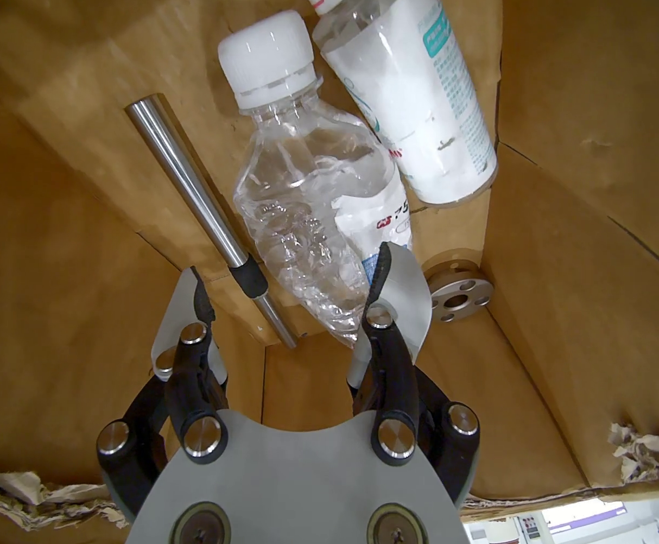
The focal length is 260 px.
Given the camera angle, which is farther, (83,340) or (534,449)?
(534,449)

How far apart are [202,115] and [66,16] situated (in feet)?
0.20

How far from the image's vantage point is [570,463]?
164mm

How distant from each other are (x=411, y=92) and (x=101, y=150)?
0.501 feet

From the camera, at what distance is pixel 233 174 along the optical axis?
0.464ft

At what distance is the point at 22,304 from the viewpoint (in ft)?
0.32

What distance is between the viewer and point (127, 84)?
101mm

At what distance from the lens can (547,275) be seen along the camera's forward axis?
0.15 m

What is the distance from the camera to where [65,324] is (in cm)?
11.1

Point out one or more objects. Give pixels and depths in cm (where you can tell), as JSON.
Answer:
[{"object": "crushed clear bottle", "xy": [307, 198]}, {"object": "polished metal rod", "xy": [190, 169], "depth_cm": 12.7}, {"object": "white tube", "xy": [416, 90], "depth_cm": 10.3}, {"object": "small metal flange", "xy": [458, 298], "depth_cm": 22.2}]

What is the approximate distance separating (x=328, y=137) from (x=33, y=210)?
14.2 cm

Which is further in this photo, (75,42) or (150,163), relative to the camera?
(150,163)

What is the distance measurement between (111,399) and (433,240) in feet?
0.71

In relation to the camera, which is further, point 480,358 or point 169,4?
point 480,358

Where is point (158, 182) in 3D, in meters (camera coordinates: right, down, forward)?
(-0.098, -0.050, 0.138)

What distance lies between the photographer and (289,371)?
258mm

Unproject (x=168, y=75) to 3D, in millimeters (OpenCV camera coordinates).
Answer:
(-71, -86, 102)

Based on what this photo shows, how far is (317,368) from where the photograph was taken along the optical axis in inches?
9.90
